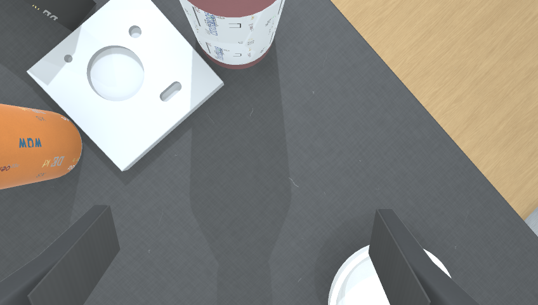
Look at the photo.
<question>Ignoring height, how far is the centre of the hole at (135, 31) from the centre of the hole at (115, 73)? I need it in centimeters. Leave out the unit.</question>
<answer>3.5</answer>
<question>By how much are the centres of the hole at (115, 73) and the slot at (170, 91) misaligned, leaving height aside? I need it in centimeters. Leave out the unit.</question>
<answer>4.3</answer>
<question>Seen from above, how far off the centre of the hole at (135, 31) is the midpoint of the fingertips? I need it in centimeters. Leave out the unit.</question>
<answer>14.4</answer>
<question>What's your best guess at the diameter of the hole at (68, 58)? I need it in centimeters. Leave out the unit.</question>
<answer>0.6</answer>
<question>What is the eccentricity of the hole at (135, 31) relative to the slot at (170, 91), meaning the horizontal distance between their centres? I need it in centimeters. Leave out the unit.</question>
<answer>5.2</answer>
